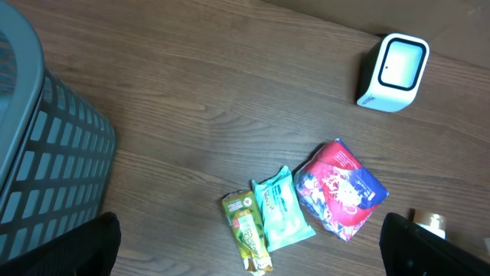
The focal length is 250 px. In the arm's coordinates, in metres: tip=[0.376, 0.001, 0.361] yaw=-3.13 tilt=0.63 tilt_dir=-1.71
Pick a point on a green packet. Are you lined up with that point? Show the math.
Green packet: at (240, 206)
Going straight down, the gripper lands at: (223, 191)
Offset right in the image: about 0.028 m
Offset up in the image: about -0.023 m
Image right, in the arm's axes = (cos(yaw), sin(yaw)) = (cos(-3.13), sin(-3.13)) = (-1.000, -0.012)
Image up, in the arm's axes = (-sin(yaw), cos(yaw)) = (0.012, -1.000)
Move = offset right * image right + offset up * image up = 0.028 * (-1.000, -0.012) + (-0.023) * (0.012, -1.000) = (-0.028, 0.023) m
Target = tip + move = (0.376, 0.001) + (-0.028, 0.023) = (0.348, 0.024) m
Length of the move = sqrt((-0.028)^2 + 0.023^2) = 0.036 m
Lined up (within 0.02 m)? 0.036 >= 0.02, so no
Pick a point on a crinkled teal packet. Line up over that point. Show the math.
Crinkled teal packet: at (288, 229)
Going straight down, the gripper lands at: (223, 191)
Offset right in the image: about 0.112 m
Offset up in the image: about -0.064 m
Image right, in the arm's axes = (cos(yaw), sin(yaw)) = (cos(-3.13), sin(-3.13)) = (-1.000, -0.012)
Image up, in the arm's axes = (-sin(yaw), cos(yaw)) = (0.012, -1.000)
Move = offset right * image right + offset up * image up = 0.112 * (-1.000, -0.012) + (-0.064) * (0.012, -1.000) = (-0.113, 0.063) m
Target = tip + move = (0.376, 0.001) + (-0.113, 0.063) = (0.263, 0.064) m
Length of the move = sqrt((-0.113)^2 + 0.063^2) = 0.129 m
Lined up before the move (within 0.02 m)? 0.129 >= 0.02, so no
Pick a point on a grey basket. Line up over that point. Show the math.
Grey basket: at (58, 139)
Going straight down, the gripper lands at: (223, 191)
Offset right in the image: about -0.174 m
Offset up in the image: about 0.058 m
Image right, in the arm's axes = (cos(yaw), sin(yaw)) = (cos(-3.13), sin(-3.13)) = (-1.000, -0.012)
Image up, in the arm's axes = (-sin(yaw), cos(yaw)) = (0.012, -1.000)
Move = offset right * image right + offset up * image up = -0.174 * (-1.000, -0.012) + 0.058 * (0.012, -1.000) = (0.175, -0.056) m
Target = tip + move = (0.376, 0.001) + (0.175, -0.056) = (0.551, -0.055) m
Length of the move = sqrt(0.175^2 + (-0.056)^2) = 0.184 m
Lined up before the move (within 0.02 m)? 0.184 >= 0.02, so no
